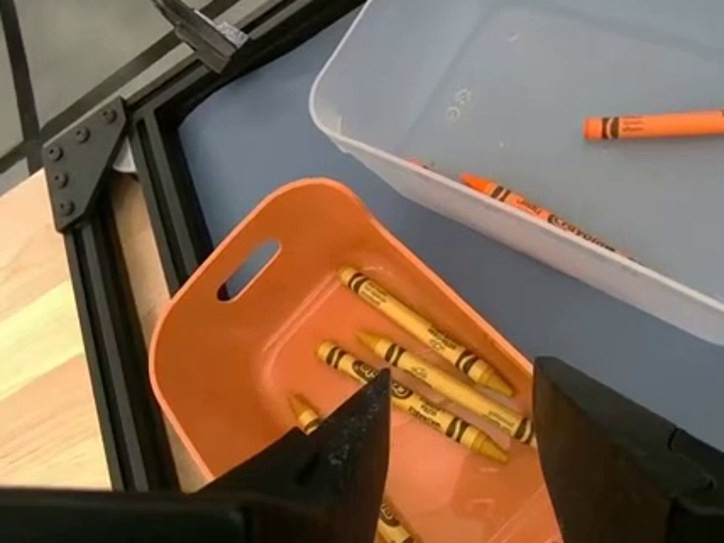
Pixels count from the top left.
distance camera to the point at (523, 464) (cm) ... 20
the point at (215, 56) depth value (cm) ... 30
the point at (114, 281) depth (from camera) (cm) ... 30
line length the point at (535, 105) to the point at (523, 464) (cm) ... 16
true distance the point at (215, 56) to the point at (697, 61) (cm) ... 23
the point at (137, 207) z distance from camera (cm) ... 32
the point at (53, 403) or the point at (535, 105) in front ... point at (535, 105)
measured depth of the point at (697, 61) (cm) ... 22
